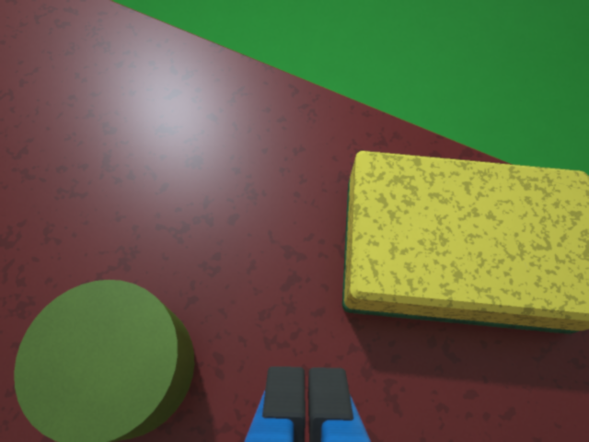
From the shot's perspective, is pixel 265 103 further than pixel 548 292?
Yes

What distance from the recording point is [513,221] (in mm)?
156

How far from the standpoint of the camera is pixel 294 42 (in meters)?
1.465

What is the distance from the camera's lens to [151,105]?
202mm

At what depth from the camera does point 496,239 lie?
15.3cm

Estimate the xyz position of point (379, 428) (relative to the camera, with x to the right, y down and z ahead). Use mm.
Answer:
(29, 70, 152)

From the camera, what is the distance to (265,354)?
0.161 metres

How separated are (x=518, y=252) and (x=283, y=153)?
9.9 cm

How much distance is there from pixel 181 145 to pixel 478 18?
1635 millimetres

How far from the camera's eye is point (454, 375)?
0.160m

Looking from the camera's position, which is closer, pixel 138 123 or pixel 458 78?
pixel 138 123

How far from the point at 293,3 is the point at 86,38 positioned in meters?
1.477

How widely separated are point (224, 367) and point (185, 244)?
5.0cm

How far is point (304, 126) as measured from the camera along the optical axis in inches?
7.86

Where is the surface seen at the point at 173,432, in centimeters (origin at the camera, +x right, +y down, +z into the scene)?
(-4.1, 7.1, 15.0)

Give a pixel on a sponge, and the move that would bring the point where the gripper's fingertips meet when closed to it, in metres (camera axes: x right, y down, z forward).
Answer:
[467, 242], offset (0.057, -0.027, 0.057)

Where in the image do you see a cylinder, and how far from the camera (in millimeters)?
[103,364], 131 millimeters

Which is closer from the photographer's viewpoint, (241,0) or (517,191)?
(517,191)

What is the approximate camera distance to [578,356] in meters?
0.163
